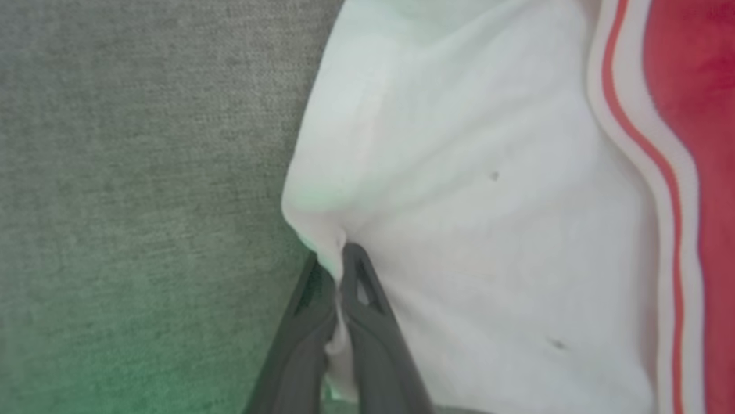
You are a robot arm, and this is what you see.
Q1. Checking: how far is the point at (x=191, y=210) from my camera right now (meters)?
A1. 0.083 meters

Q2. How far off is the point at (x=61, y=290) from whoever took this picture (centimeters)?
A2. 7.7 centimeters

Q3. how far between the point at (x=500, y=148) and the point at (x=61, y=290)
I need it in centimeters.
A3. 10.5 centimeters

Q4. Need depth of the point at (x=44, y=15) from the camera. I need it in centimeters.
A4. 8.0 centimeters

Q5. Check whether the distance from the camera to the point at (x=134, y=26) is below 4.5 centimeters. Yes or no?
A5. no

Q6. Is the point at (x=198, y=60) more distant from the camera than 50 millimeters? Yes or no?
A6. yes

